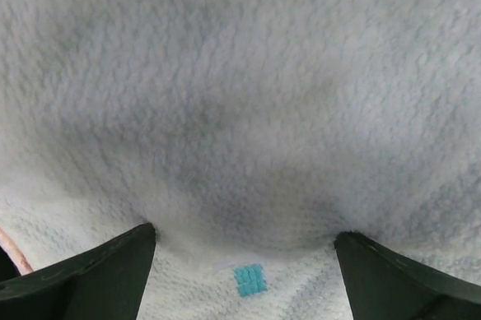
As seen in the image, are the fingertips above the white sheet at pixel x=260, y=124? No.
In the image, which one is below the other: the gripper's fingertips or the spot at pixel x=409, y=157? The gripper's fingertips.
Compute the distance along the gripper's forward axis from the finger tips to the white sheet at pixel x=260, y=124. 0.4 in.
